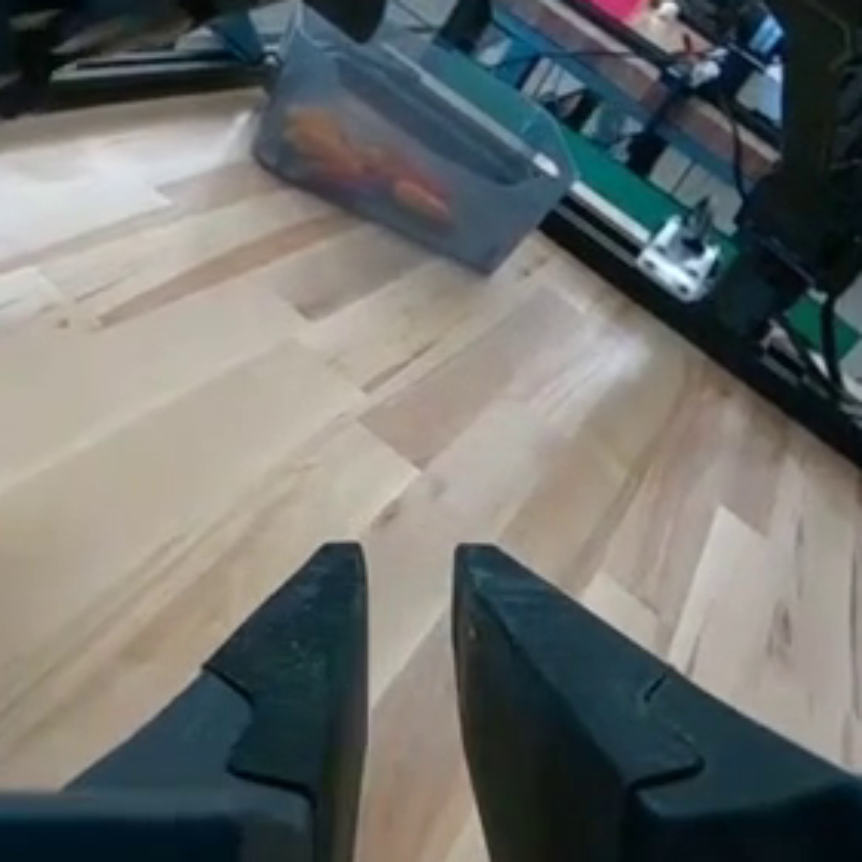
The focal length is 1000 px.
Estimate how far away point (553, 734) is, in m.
0.07
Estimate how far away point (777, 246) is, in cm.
68.4
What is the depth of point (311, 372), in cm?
46.0
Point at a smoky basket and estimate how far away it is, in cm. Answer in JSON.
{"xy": [397, 139], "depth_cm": 58.7}
